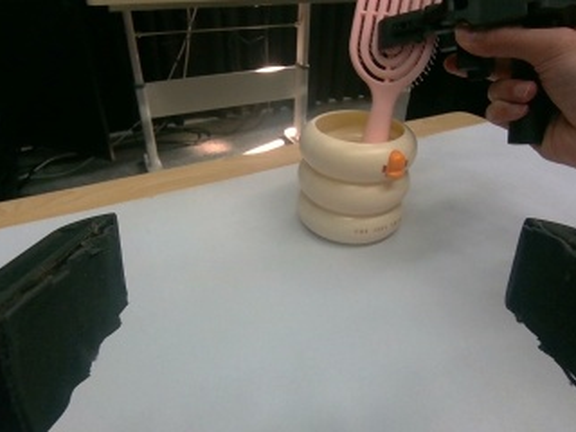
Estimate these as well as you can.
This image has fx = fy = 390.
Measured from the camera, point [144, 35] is 66 inches away.
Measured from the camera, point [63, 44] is 56 inches away.
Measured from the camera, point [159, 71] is 74 inches away.
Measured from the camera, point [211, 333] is 11 inches away.
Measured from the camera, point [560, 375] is 10 inches away.
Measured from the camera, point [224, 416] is 9 inches away.
